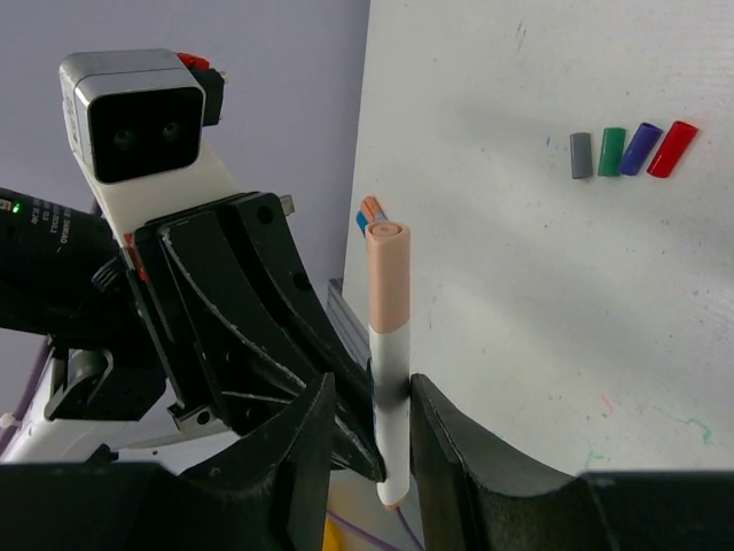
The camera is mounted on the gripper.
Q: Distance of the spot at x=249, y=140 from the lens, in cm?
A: Roughly 64.0 cm.
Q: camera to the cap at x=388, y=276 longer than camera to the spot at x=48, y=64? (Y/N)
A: N.
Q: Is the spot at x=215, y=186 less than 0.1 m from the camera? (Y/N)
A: N.
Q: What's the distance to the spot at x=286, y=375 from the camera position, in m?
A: Roughly 0.180 m.
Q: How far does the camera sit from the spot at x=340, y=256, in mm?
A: Roughly 805 mm.
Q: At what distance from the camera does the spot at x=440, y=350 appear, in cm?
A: Roughly 51.1 cm.
